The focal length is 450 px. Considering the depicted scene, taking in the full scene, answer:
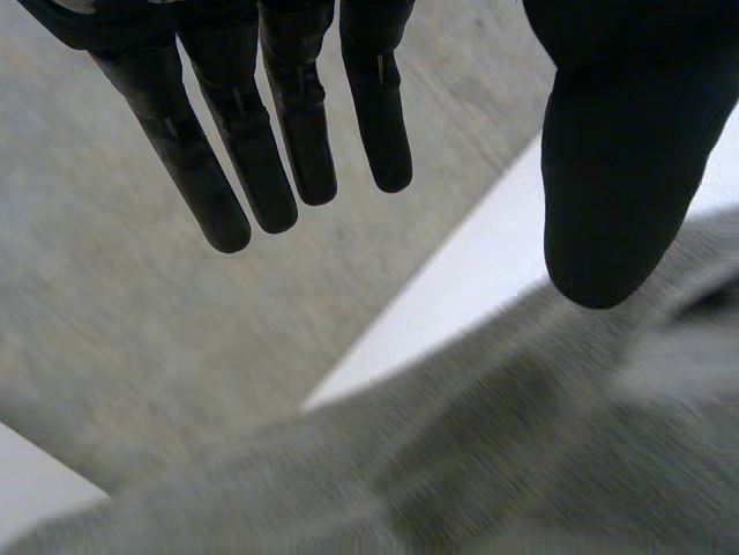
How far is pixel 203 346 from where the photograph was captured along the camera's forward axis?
480 millimetres

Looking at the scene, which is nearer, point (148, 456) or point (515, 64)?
point (148, 456)

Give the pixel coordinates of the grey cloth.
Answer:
(485, 461)

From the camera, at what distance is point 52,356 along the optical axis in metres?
0.44

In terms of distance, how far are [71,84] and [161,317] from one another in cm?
24.0

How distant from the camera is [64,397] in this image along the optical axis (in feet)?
1.46

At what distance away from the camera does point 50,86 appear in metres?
0.43

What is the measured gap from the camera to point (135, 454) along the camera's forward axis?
0.47 metres

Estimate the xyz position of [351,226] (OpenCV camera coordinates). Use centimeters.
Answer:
(-2.2, -6.3, 51.8)

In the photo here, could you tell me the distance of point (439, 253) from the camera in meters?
0.53

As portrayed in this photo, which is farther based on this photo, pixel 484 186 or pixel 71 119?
pixel 484 186

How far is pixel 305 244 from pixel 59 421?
0.994 feet

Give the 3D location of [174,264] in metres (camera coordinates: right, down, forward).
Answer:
(-0.203, -0.018, 0.468)

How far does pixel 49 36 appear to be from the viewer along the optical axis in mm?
426

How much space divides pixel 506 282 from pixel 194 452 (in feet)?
1.22

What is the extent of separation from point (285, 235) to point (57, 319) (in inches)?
9.39

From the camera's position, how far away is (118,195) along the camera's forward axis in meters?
0.45
